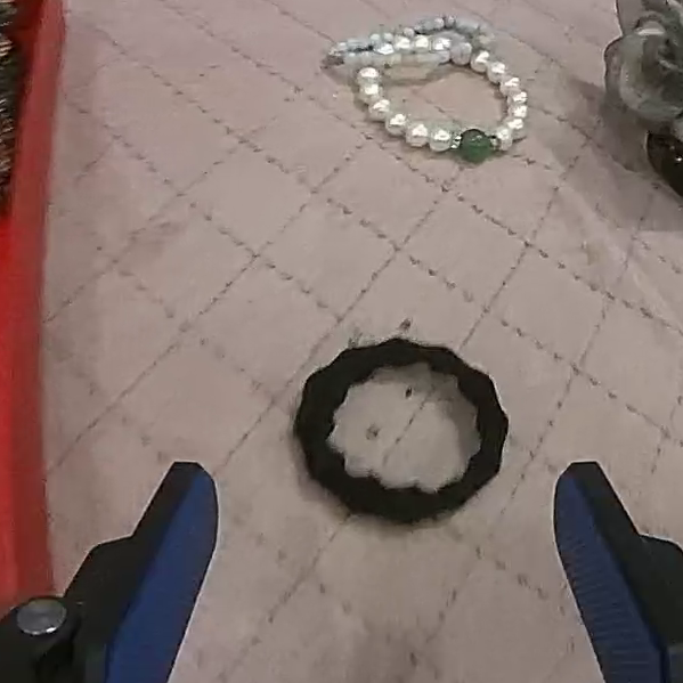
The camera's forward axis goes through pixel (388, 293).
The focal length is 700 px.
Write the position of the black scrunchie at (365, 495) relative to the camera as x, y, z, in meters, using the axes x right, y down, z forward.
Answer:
(-0.006, 0.052, 0.176)
